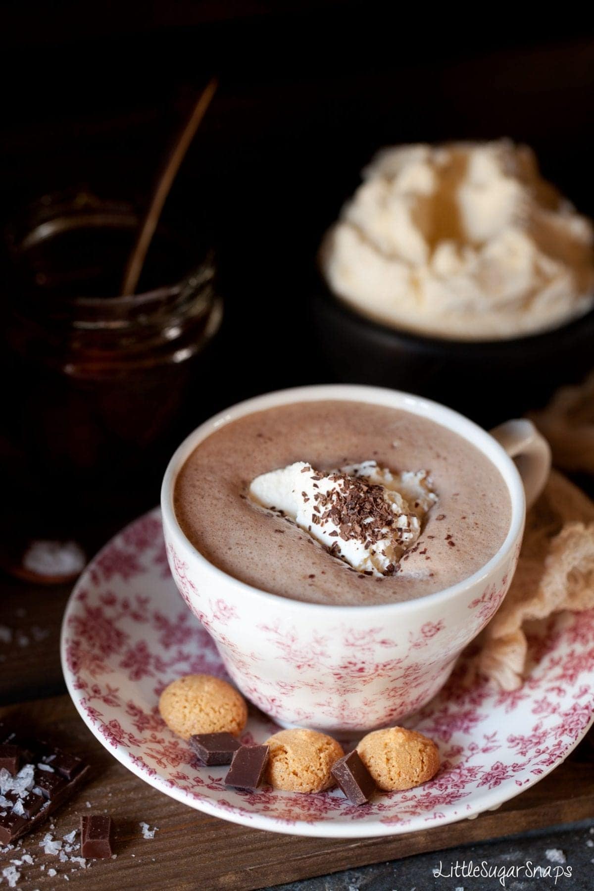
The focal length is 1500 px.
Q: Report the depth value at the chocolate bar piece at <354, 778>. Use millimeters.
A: Estimated at 380mm.
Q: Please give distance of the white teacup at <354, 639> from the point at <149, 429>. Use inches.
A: ~5.7in
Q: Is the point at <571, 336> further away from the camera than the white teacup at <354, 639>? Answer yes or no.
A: Yes.
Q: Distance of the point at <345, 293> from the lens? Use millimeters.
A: The depth is 507mm.
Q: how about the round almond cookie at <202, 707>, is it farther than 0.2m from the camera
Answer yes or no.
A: Yes.
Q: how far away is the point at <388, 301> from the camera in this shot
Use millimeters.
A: I'd estimate 495mm.
